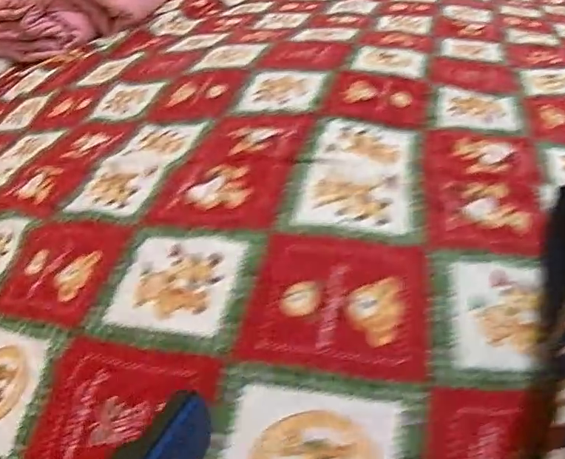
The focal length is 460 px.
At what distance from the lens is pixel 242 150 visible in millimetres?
366

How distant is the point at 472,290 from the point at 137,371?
18.5 centimetres

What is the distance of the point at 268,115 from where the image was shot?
41.0cm

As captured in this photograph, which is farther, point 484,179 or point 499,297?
point 484,179

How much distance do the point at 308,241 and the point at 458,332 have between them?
0.344ft

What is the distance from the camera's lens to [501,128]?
36.5 centimetres

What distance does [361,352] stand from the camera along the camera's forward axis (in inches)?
8.32

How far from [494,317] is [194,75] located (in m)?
0.428

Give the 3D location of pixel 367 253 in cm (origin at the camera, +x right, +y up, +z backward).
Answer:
(5.0, -1.4, -26.4)

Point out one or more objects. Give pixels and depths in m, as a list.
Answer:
- red teddy-bear bedspread (325,95): 0.429 m

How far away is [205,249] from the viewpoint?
278mm

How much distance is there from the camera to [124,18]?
0.758 m

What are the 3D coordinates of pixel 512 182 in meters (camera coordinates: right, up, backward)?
(0.167, 0.037, -0.302)

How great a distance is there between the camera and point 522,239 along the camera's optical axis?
0.258 meters

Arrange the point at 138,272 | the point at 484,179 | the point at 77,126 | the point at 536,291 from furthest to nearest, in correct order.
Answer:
the point at 77,126 > the point at 484,179 > the point at 138,272 > the point at 536,291

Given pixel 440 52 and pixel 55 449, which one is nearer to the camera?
pixel 55 449

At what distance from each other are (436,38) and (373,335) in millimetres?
487

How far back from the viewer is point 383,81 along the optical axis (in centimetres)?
44.5
